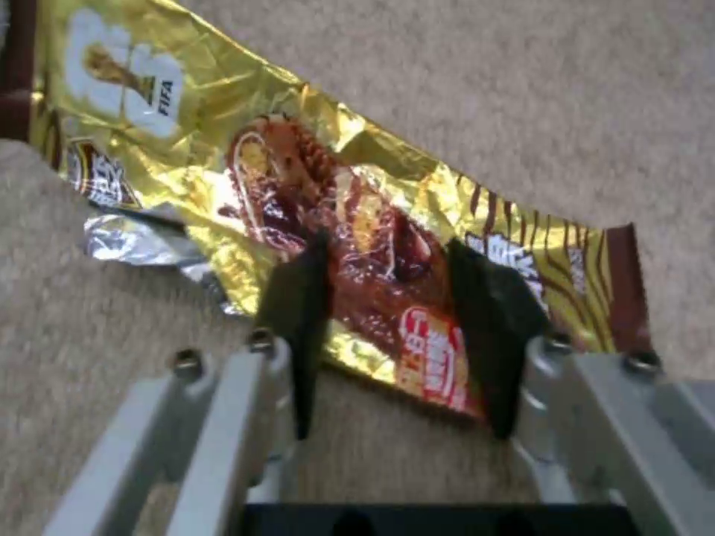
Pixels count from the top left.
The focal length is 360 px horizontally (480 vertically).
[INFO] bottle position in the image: Not in this picture.
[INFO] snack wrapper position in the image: (357, 246)
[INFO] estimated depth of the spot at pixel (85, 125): 123 mm.
